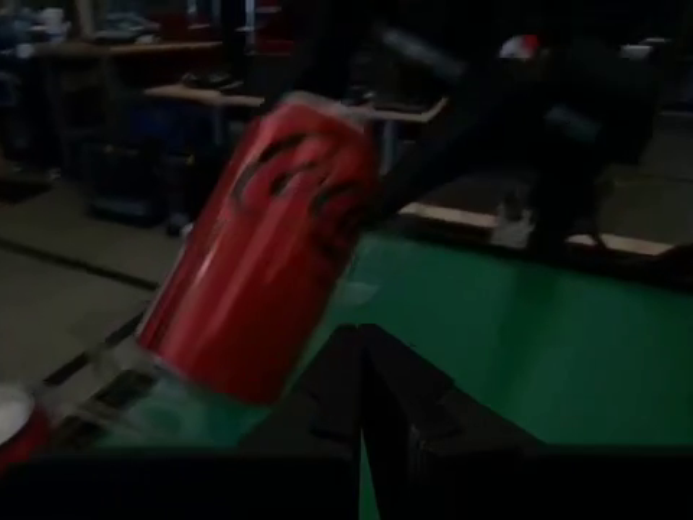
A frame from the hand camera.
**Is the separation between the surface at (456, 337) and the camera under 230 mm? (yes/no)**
no

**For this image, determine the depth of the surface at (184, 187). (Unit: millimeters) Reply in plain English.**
The surface at (184, 187) is at a depth of 2544 mm.

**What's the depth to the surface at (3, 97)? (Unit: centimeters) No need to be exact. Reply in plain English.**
The estimated depth of the surface at (3, 97) from the camera is 317 cm.

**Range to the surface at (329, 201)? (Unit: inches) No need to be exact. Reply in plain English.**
Looking through the camera, the surface at (329, 201) is about 7 in away.

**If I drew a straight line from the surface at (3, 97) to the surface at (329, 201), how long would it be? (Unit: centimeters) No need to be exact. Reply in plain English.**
The surface at (3, 97) and the surface at (329, 201) sit about 404 cm from each other.

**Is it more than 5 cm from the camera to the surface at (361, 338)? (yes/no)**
yes

